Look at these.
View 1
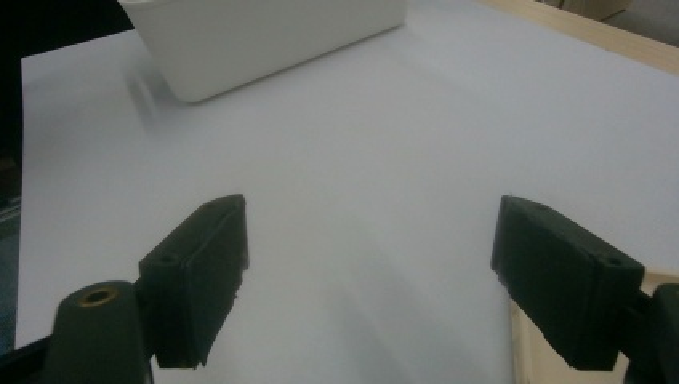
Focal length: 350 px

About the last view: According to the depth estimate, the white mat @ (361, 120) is 28.7 cm from the camera.
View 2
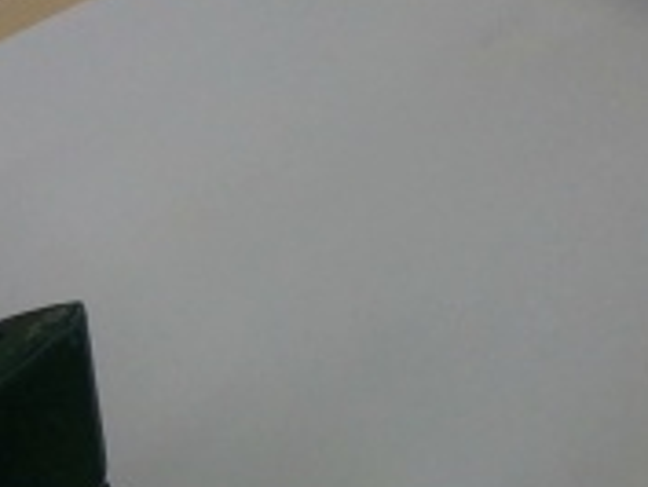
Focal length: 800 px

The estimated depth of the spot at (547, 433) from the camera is 19.9 cm.
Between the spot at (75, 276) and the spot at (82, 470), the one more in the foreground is the spot at (82, 470).
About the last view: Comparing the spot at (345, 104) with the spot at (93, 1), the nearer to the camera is the spot at (345, 104).
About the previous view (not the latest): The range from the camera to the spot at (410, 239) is 21.0 cm.
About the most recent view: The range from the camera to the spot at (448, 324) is 23.1 cm.
